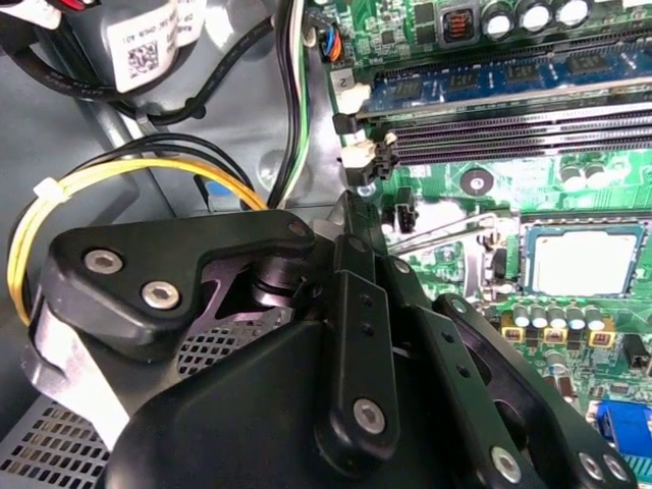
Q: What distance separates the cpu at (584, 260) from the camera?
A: I'd say 0.156m.
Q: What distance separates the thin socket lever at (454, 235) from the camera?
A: I'd say 0.167m.
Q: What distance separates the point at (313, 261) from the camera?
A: I'd say 0.112m.
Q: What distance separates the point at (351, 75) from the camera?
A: I'd say 0.139m.
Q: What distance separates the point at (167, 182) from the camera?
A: I'd say 0.210m.
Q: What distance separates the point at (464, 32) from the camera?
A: I'd say 0.115m.
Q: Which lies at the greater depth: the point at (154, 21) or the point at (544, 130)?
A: My answer is the point at (544, 130).
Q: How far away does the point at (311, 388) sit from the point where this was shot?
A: I'd say 0.070m.
